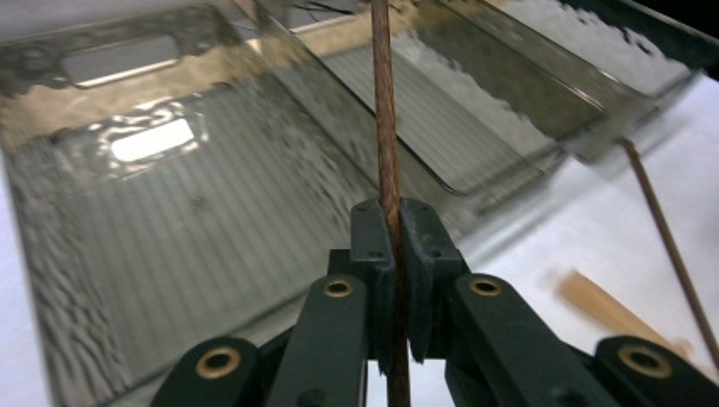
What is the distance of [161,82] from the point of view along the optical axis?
31.9cm

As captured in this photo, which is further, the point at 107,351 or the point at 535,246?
the point at 535,246

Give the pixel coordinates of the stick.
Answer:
(384,128)

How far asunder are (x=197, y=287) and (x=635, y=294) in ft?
0.973

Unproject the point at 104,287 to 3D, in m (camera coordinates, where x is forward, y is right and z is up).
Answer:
(0.222, -0.155, -0.051)

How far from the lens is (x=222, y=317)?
0.716 ft

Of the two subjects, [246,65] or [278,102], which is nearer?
[278,102]

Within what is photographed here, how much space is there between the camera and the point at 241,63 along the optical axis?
29.2 centimetres

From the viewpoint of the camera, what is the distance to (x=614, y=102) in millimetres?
290

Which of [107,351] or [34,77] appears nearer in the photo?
[107,351]

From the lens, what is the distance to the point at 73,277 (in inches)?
7.55

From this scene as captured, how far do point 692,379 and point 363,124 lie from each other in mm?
211

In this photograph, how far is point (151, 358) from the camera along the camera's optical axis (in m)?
0.201

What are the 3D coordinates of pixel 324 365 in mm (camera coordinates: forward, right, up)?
(52, -5, -23)

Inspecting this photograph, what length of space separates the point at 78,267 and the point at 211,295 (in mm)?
74

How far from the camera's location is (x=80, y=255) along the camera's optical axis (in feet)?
0.734

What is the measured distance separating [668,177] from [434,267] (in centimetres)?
37.4

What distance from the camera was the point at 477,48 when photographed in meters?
0.323
